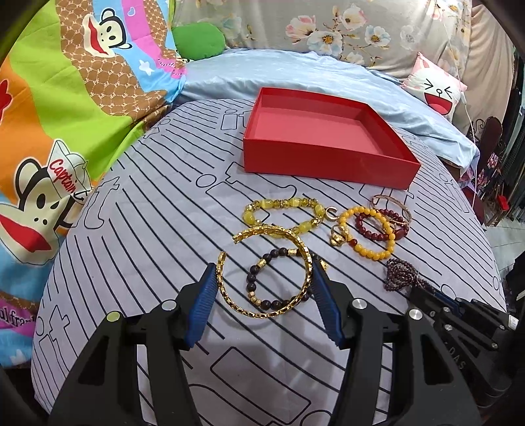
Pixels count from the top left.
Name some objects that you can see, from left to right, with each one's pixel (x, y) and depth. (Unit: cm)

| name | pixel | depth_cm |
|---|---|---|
| light blue sheet | [236, 74] | 50.3 |
| dark beaded bracelet bundle | [276, 305] | 14.8 |
| red box | [288, 132] | 32.7 |
| yellow bead bracelet | [340, 233] | 20.0 |
| dark beaded bracelet bundle | [401, 274] | 15.8 |
| dark beaded bracelet bundle | [403, 229] | 19.4 |

